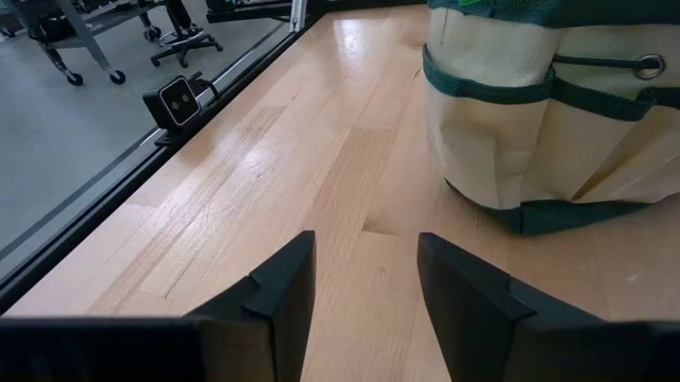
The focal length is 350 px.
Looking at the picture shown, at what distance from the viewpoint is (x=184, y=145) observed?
378mm

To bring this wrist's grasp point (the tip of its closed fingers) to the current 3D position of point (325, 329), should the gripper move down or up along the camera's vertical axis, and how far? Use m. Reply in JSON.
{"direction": "down", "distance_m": 0.060}

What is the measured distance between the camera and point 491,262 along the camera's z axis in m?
0.208

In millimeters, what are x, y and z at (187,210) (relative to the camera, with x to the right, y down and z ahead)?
(-129, 17, 295)

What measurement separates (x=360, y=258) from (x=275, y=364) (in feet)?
0.548

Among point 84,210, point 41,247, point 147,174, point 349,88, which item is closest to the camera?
point 41,247

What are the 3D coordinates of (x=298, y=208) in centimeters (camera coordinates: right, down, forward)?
(-3.2, 1.4, 27.3)

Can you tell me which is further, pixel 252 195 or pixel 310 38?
pixel 310 38

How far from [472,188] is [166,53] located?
2586 millimetres

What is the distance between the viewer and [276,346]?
6.3 cm

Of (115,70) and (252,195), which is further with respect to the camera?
(115,70)

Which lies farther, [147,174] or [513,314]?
[147,174]

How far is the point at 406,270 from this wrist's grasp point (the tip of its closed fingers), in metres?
0.114

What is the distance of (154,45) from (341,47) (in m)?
2.500

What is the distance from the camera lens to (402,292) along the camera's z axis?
20.4 centimetres

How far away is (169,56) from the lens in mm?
2323

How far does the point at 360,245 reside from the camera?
0.235m

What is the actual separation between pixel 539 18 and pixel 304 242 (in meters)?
0.129

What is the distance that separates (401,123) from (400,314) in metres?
0.200

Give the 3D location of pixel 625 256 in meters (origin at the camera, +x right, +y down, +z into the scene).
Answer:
(0.165, 0.038, 0.196)

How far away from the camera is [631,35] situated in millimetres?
133

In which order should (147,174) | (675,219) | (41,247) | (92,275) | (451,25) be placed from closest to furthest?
(451,25), (675,219), (92,275), (41,247), (147,174)

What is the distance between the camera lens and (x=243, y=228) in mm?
267

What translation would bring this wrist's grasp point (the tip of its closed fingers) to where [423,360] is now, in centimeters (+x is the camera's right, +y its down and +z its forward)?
(3.2, 6.7, 6.5)

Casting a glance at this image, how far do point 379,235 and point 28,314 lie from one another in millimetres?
252

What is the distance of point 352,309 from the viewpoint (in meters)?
0.201

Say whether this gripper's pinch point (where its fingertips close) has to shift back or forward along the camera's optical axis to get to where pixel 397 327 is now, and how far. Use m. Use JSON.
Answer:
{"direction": "forward", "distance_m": 0.080}
